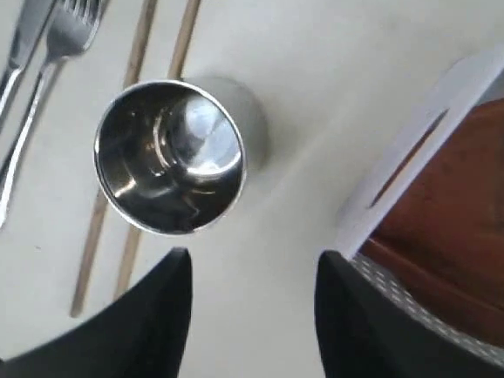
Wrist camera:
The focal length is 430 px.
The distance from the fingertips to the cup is 5.9 inches.
